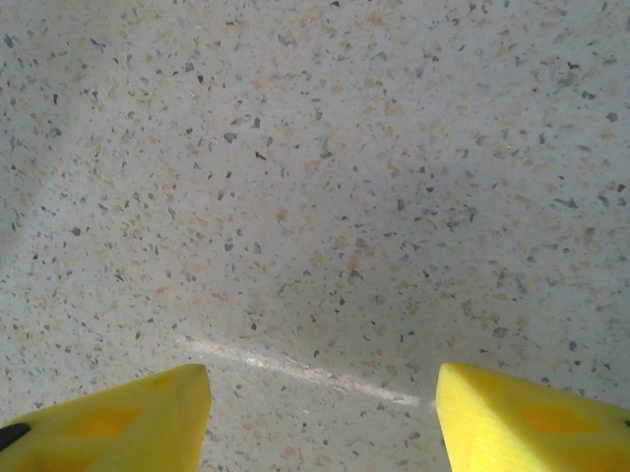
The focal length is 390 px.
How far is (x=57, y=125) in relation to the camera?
139mm

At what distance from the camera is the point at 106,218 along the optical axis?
5.38 inches

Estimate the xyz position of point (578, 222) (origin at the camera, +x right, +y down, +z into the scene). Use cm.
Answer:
(6.7, -0.4, 9.8)

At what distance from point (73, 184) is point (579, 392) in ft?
0.571

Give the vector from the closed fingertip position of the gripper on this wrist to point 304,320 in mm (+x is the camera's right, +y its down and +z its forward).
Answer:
(-5, -10, 27)

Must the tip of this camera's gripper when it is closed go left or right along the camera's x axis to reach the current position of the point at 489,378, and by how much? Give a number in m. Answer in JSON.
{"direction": "right", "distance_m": 0.035}

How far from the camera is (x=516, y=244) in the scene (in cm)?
10.2

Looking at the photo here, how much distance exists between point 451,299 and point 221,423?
8.8cm

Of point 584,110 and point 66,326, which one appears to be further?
point 66,326

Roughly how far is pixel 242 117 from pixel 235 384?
0.087 metres

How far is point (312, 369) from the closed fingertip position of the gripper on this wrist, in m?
0.029

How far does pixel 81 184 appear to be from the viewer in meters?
0.138

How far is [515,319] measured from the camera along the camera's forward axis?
0.340 ft

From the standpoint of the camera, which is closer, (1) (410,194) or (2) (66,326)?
(1) (410,194)

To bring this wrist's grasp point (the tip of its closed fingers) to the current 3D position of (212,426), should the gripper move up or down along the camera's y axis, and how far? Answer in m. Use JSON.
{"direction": "down", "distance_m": 0.030}

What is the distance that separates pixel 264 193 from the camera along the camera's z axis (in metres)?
0.120

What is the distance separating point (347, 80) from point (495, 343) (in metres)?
0.085

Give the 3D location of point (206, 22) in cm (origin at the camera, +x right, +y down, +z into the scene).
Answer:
(-3.5, -6.8, 12.0)

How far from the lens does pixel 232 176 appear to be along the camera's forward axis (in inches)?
4.80

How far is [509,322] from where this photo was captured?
0.104m

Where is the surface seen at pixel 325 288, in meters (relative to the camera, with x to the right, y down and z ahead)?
(0.003, 0.015, 0.117)

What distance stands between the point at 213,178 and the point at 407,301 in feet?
0.234

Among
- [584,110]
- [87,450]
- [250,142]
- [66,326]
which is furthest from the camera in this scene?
[66,326]

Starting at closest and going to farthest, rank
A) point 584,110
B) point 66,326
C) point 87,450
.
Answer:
point 87,450
point 584,110
point 66,326

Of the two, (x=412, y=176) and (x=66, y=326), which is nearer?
(x=412, y=176)

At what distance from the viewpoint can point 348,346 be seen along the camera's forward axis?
117 millimetres

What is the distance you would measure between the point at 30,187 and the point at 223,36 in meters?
0.095
